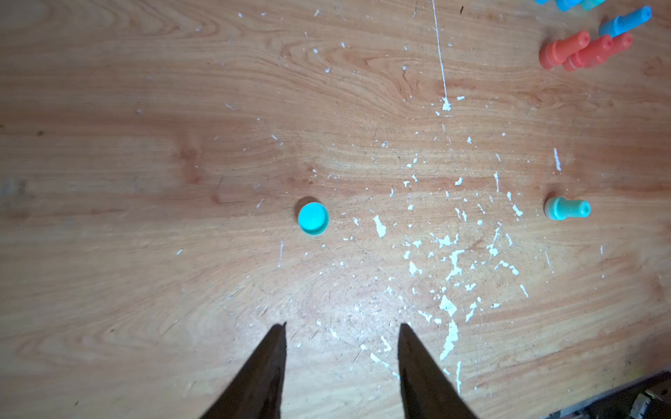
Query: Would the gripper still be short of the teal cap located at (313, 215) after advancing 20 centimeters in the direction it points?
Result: no
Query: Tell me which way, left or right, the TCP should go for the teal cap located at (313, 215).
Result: Should be left.
